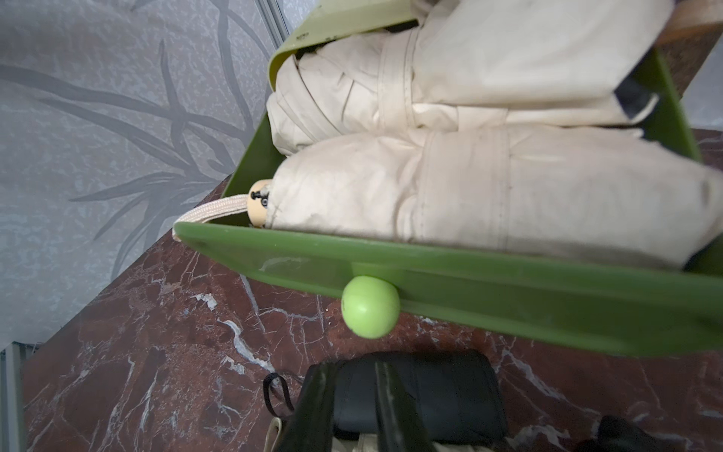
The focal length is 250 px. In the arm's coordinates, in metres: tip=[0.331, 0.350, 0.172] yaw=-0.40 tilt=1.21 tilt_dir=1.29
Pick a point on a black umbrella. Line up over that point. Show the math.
Black umbrella: pixel (441, 394)
Spot straight below the gripper: (413, 426)
Error right in the image ~ 0.028 m
Error up in the image ~ 0.012 m
Image right, in the arm's axes = (cos(yaw), sin(yaw)) = (cos(-0.40), sin(-0.40)) = (0.921, -0.389)
Image up, in the arm's axes = (-sin(yaw), cos(yaw)) = (0.389, 0.921)
Move = error right * image right + error up * image up = 0.028 * (0.921, -0.389) + 0.012 * (0.389, 0.921) = (0.030, 0.000) m
Goal = tip + move = (0.331, 0.350) + (0.030, 0.000) = (0.361, 0.350) m
Distance to move = sqrt(0.030**2 + 0.000**2) = 0.030 m
Already lined up (within 0.02 m)? 0.030 >= 0.02, so no
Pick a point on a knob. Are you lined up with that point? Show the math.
Knob: pixel (370, 306)
Spot straight below the gripper: (413, 426)
Error right in the image ~ 0.010 m (as if seen from straight overhead; perspective puts the point's pixel left of the landing spot)
Error up in the image ~ 0.017 m
Image right, in the arm's axes = (cos(yaw), sin(yaw)) = (cos(-0.40), sin(-0.40)) = (0.921, -0.389)
Image up, in the arm's axes = (-sin(yaw), cos(yaw)) = (0.389, 0.921)
Move = error right * image right + error up * image up = 0.010 * (0.921, -0.389) + 0.017 * (0.389, 0.921) = (0.016, 0.012) m
Goal = tip + move = (0.331, 0.350) + (0.016, 0.012) = (0.347, 0.362) m
Distance to move = sqrt(0.016**2 + 0.012**2) = 0.02000 m
Lined up (within 0.02 m)? 0.02000 >= 0.02, so no
